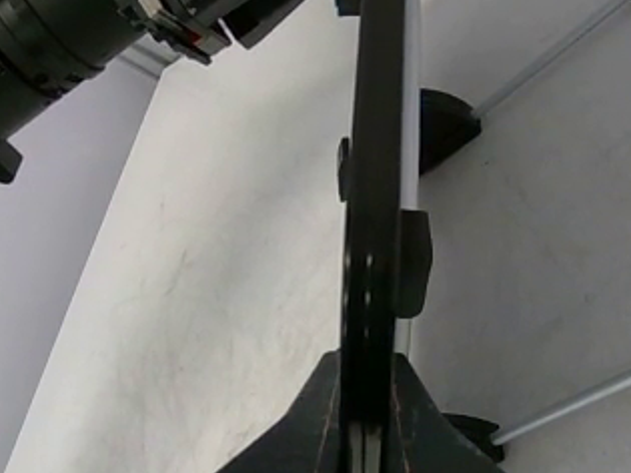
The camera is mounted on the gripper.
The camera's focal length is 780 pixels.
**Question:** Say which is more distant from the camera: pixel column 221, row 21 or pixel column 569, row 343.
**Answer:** pixel column 221, row 21

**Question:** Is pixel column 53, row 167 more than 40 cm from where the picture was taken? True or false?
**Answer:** true

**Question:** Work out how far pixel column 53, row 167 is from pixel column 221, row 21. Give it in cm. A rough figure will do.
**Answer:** ~54 cm

